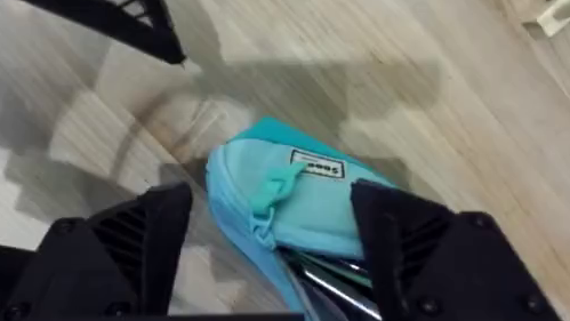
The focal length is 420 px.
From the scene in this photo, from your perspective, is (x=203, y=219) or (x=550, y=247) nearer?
(x=203, y=219)

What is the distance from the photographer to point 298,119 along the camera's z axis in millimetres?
282

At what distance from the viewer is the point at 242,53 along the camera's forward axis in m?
0.27

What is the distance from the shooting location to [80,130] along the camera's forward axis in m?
0.27

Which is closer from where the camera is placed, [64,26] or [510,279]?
[510,279]

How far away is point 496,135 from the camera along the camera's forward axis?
29.3cm

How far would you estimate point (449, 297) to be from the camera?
0.371 feet

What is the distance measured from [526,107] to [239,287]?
234 millimetres

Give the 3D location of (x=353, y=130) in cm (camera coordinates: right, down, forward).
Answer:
(4.6, -2.0, 28.6)

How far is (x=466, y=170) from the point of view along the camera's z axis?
0.969ft

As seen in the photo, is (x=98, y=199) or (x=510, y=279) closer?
(x=510, y=279)

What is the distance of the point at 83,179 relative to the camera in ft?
0.91

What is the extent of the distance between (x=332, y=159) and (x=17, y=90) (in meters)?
0.21

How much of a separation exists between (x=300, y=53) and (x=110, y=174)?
15.1 cm

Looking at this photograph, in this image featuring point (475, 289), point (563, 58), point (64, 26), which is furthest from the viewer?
point (563, 58)

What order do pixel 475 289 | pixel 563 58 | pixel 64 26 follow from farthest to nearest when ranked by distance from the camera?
pixel 563 58 > pixel 64 26 > pixel 475 289

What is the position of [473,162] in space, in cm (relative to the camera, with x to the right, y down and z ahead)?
(13.0, 0.2, 29.5)

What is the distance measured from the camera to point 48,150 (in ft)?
0.89

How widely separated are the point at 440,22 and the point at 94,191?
0.844 ft

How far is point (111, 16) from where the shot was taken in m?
0.15

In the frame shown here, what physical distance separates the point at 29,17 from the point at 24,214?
0.426 ft

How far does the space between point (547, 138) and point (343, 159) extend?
0.15 metres

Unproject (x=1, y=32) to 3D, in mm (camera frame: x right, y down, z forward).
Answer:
(-181, -82, 260)
